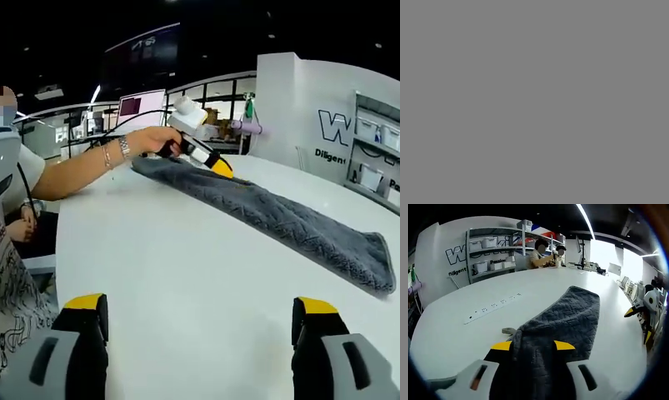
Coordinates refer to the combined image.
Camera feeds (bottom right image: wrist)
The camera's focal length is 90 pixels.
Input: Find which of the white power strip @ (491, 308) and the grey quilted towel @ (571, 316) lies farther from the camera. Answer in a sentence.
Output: In this photo, of the white power strip @ (491, 308) and the grey quilted towel @ (571, 316), the more distant one is the white power strip.
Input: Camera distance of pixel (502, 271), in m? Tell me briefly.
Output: Looking through the camera, pixel (502, 271) is about 2.349 m away.
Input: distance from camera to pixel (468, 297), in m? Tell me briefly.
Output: In camera coordinates, pixel (468, 297) has a depth of 0.367 m.
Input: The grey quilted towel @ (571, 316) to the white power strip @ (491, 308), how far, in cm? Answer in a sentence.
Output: A straight line from the grey quilted towel @ (571, 316) to the white power strip @ (491, 308) would be 26.3 cm long.
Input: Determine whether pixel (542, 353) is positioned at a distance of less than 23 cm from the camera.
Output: Yep.
